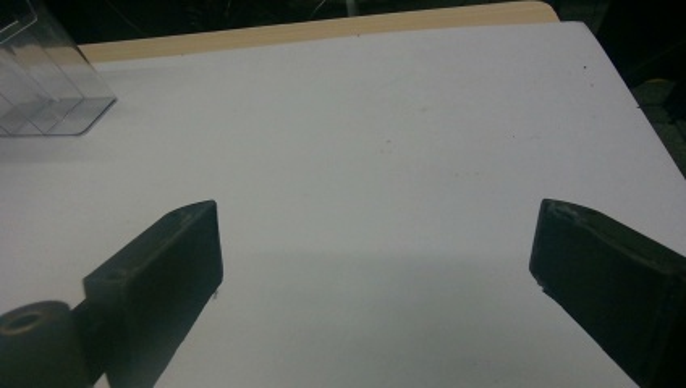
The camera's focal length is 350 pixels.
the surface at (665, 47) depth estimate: 916 mm.
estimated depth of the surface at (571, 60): 266 mm.
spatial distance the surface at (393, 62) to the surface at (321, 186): 146 mm.
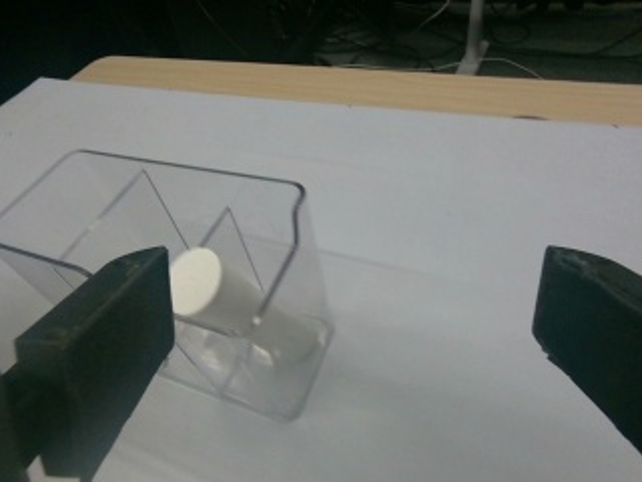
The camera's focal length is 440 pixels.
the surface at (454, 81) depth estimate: 417 mm.
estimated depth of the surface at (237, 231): 199 mm.
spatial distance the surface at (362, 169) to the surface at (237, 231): 148 mm.
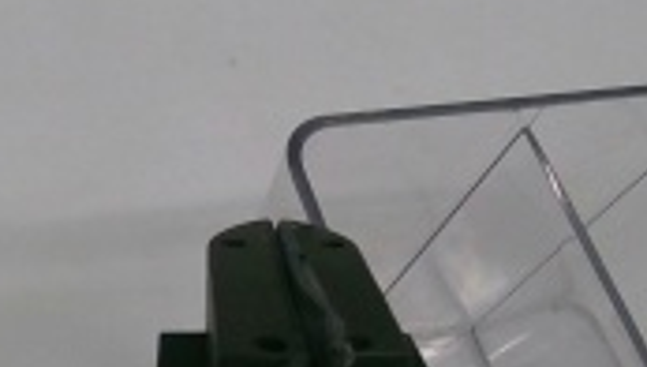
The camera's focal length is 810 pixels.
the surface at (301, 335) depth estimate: 90 mm.
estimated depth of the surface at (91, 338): 191 mm.
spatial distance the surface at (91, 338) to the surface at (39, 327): 13 mm.
